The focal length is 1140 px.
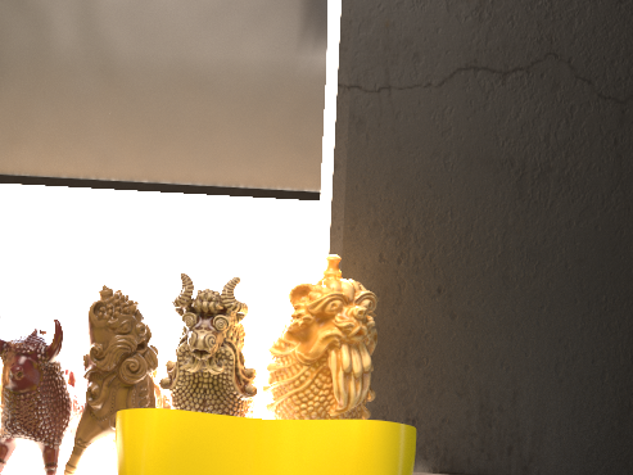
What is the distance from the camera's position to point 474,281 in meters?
3.46

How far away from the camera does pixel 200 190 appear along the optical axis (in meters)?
3.71

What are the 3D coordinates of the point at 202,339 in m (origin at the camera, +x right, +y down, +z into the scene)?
(-0.30, 0.27, 3.04)

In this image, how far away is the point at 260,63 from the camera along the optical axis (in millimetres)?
3663

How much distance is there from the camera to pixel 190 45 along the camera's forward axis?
12.0 ft

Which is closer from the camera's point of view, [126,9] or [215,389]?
[215,389]

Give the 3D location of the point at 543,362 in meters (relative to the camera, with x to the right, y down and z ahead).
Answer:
(0.67, 0.36, 3.47)

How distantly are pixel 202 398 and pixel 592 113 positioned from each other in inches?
55.8

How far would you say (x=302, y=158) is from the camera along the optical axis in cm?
368

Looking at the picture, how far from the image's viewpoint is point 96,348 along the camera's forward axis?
10.1 ft

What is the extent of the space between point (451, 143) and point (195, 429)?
1.38m

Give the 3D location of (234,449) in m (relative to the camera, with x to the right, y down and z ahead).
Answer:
(-0.18, 0.45, 2.47)

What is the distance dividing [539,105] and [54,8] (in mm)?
1608

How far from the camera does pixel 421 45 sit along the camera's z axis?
135 inches

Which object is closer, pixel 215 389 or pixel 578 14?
pixel 215 389

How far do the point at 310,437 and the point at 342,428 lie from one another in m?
0.07

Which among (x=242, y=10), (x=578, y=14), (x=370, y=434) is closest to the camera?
(x=370, y=434)

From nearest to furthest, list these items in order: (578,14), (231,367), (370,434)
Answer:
1. (370,434)
2. (231,367)
3. (578,14)

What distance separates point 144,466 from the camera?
2.41 metres

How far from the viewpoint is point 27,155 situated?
3.73m

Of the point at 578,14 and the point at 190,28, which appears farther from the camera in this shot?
the point at 190,28

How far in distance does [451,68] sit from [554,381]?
0.98 metres

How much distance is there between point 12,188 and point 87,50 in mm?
643
